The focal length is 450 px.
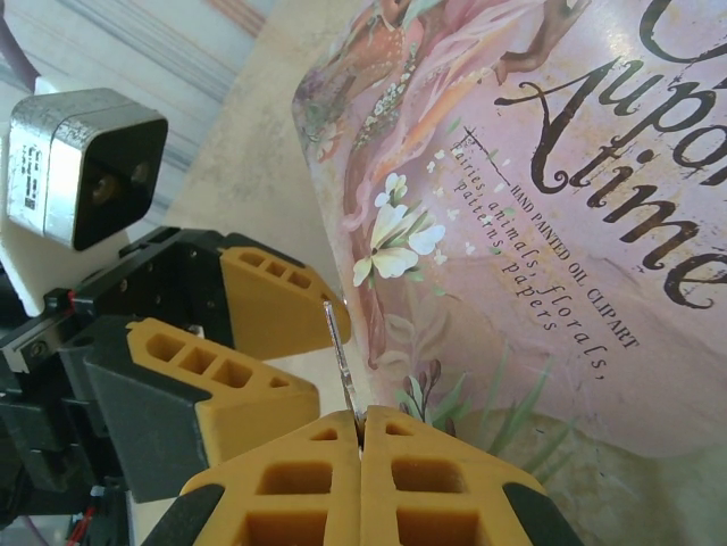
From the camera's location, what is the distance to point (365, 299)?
131 millimetres

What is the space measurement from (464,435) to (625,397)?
0.107 feet

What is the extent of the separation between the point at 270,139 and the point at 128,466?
1.178 feet

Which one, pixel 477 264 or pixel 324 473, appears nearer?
pixel 324 473

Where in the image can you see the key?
(341, 358)

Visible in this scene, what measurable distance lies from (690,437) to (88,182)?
6.15 inches

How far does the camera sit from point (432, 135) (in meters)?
0.132

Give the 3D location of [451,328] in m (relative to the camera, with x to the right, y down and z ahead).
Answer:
(0.021, 0.013, 0.105)

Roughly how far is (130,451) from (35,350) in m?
0.043

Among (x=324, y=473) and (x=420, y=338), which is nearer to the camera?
(x=324, y=473)

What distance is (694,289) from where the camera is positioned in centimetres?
7.2

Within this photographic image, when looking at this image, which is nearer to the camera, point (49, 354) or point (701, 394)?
point (701, 394)

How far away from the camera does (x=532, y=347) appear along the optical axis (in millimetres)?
89

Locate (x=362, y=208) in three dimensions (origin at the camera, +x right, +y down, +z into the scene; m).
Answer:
(0.001, -0.020, 0.146)

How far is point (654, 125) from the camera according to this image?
0.086 meters

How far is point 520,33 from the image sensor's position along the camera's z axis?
0.118m

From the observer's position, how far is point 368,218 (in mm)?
142

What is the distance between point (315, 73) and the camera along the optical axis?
19.8cm
